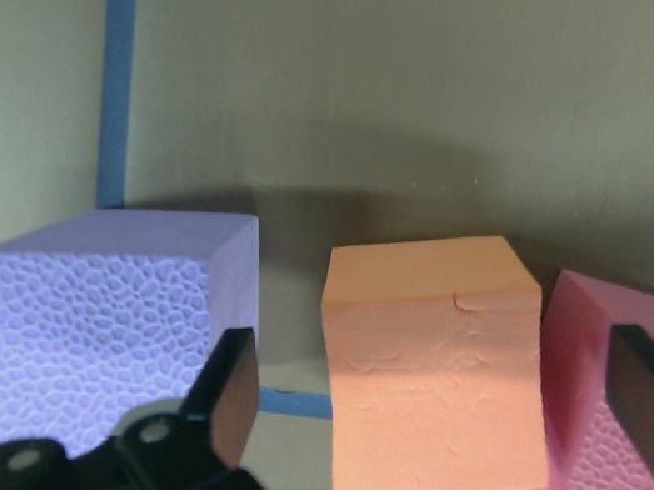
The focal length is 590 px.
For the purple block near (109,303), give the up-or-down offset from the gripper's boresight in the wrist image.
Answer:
0.4 inches up.
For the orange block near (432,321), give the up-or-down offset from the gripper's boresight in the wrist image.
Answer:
0.1 inches up.
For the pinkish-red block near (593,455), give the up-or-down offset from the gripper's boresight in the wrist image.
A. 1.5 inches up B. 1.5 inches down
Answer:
B
